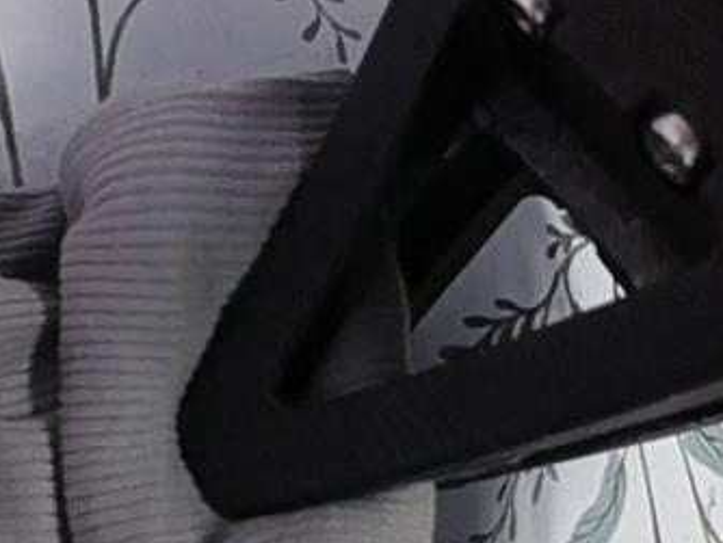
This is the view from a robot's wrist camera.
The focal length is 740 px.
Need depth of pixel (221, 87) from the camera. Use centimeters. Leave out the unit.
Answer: 8.9
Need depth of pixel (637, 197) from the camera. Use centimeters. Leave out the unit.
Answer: 7.7
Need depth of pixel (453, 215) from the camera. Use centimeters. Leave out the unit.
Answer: 10.2
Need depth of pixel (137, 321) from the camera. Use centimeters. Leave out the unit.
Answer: 8.4
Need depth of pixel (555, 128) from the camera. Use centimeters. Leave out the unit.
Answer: 8.4
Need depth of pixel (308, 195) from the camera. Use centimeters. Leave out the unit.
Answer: 8.5
